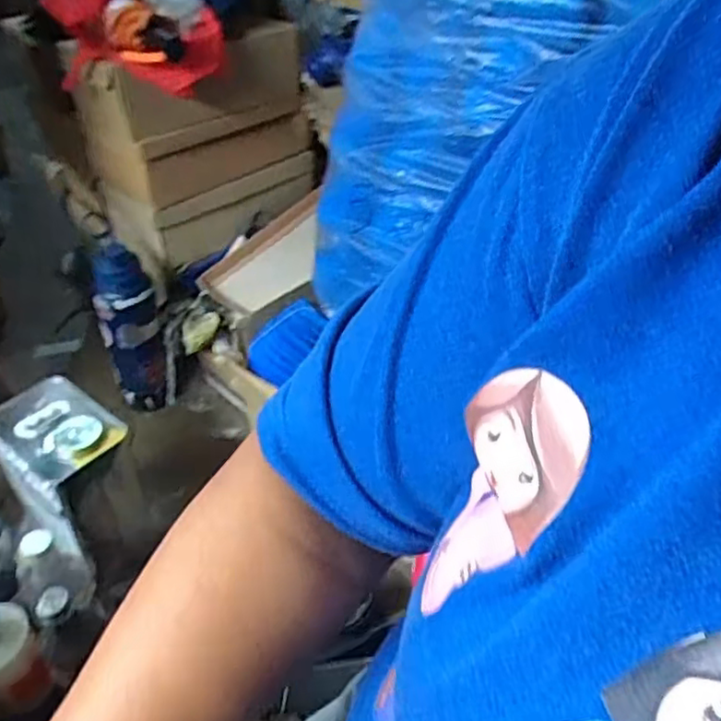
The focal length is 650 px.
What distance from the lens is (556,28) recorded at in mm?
559

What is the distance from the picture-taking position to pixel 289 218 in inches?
45.84

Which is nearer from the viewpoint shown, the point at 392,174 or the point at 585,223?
the point at 585,223

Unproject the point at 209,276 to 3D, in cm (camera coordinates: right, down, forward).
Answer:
(-24.8, -13.9, 106.6)

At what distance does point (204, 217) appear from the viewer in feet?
3.41

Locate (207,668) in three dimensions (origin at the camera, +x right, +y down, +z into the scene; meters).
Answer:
(-0.058, 0.117, 0.243)

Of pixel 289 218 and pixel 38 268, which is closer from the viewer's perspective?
pixel 289 218

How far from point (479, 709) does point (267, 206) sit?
1.04m

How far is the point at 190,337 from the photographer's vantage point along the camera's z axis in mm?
989

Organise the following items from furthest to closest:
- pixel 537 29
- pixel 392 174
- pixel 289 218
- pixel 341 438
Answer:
1. pixel 289 218
2. pixel 392 174
3. pixel 537 29
4. pixel 341 438

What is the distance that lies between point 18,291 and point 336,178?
100.2cm

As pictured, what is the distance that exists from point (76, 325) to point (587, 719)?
133.2 cm

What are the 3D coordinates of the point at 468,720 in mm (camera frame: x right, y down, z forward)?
(26, 87, 155)

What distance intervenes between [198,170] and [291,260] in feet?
1.06

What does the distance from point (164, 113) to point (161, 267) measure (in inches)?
9.66

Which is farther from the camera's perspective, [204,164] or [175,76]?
[204,164]

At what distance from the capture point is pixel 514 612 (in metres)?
0.15

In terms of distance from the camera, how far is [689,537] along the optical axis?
0.450ft

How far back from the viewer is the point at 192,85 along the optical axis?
2.932 feet

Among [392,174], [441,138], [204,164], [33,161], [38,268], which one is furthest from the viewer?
[33,161]

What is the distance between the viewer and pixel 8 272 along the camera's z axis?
4.748ft

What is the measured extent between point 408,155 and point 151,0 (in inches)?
18.49

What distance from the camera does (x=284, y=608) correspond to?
0.26 metres
